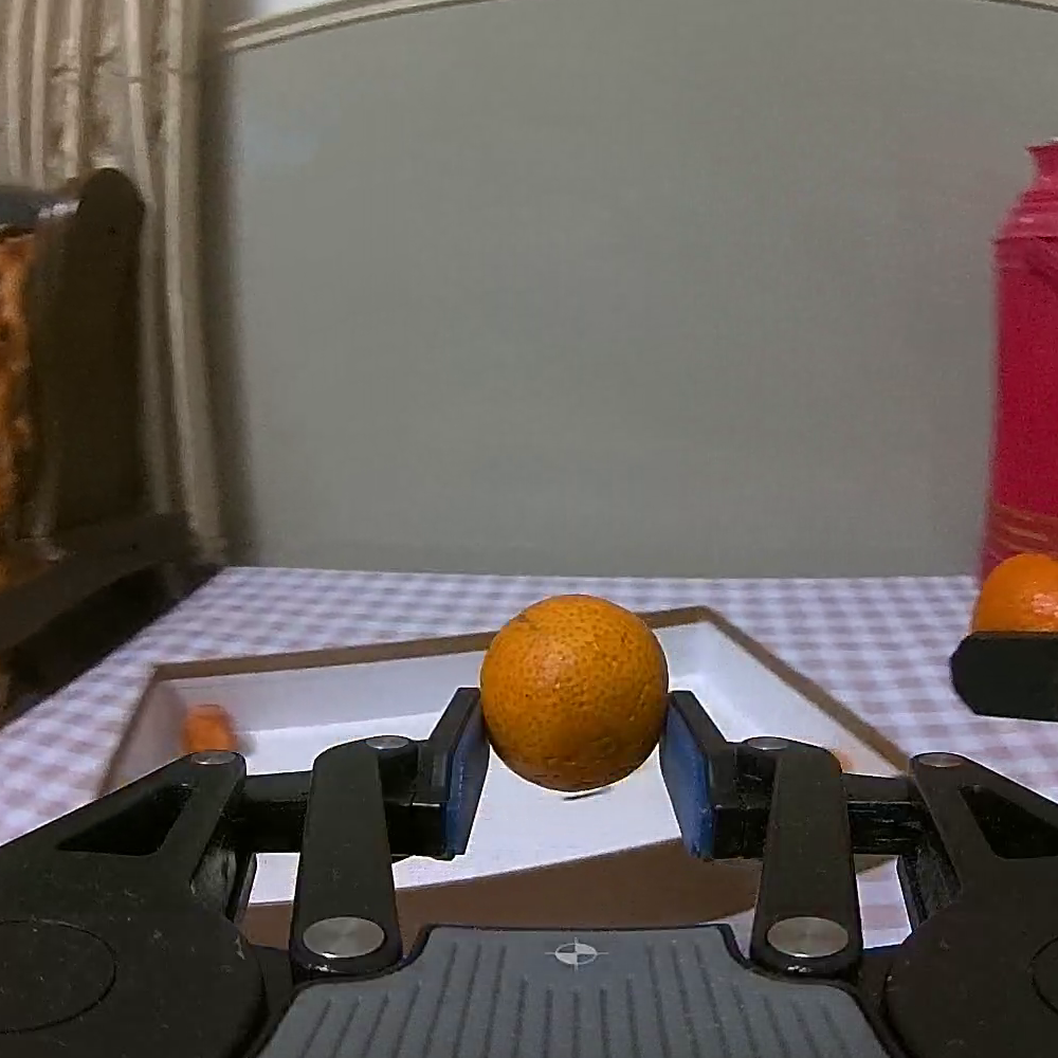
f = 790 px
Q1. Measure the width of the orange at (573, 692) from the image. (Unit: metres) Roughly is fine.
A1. 0.03 m

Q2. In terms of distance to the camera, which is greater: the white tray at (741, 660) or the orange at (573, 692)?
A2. the white tray

